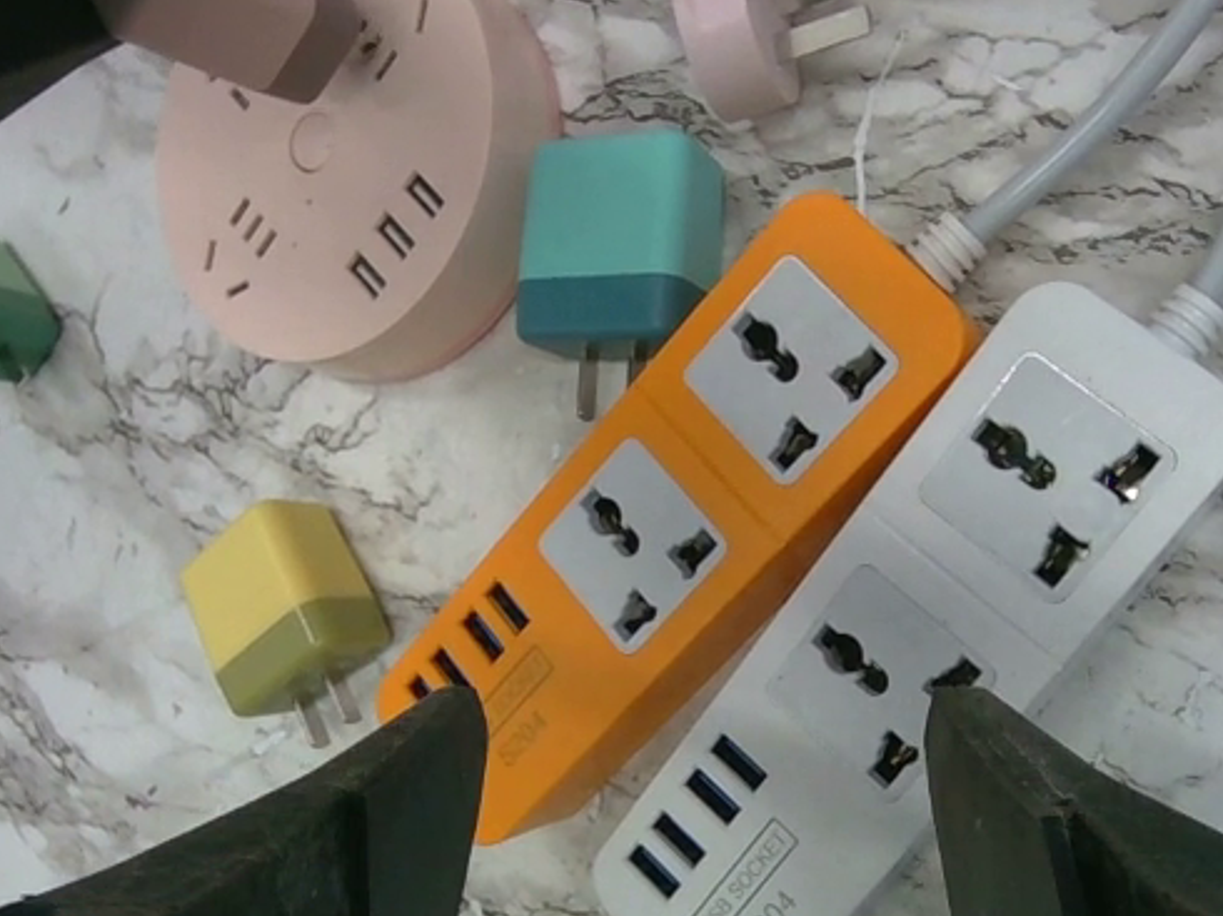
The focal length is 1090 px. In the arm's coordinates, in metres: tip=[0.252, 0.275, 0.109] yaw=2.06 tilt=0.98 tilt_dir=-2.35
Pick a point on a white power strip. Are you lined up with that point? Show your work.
White power strip: at (1069, 458)
Where the gripper would land if lowered straight down: (855, 682)
Offset right in the picture ≈ 0.042 m
Offset up in the picture ≈ 0.040 m
Picture right, in the arm's axes = (cos(yaw), sin(yaw)) = (cos(2.06), sin(2.06)) = (-0.470, 0.883)
Picture up, in the arm's axes = (-sin(yaw), cos(yaw)) = (-0.883, -0.470)
Move = offset right × picture right + offset up × picture up = 0.042 × (-0.470, 0.883) + 0.040 × (-0.883, -0.470) = (-0.055, 0.018) m
Goal = tip + move = (0.252, 0.275) + (-0.055, 0.018) = (0.197, 0.293) m
Length of the move = √((-0.055)² + 0.018²) = 0.058 m
Lined up (within 0.02 m)? 0.058 ≥ 0.02, so no
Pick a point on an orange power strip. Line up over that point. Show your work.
Orange power strip: at (680, 525)
Where the gripper would land if lowered straight down: (855, 682)
Offset right in the picture ≈ -0.036 m
Offset up in the picture ≈ 0.032 m
Picture right, in the arm's axes = (cos(yaw), sin(yaw)) = (cos(2.06), sin(2.06)) = (-0.470, 0.883)
Picture up, in the arm's axes = (-sin(yaw), cos(yaw)) = (-0.883, -0.470)
Move = offset right × picture right + offset up × picture up = -0.036 × (-0.470, 0.883) + 0.032 × (-0.883, -0.470) = (-0.011, -0.047) m
Goal = tip + move = (0.252, 0.275) + (-0.011, -0.047) = (0.241, 0.228) m
Length of the move = √((-0.011)² + (-0.047)²) = 0.048 m
Lined up to begin with (within 0.02 m)? 0.048 ≥ 0.02, so no
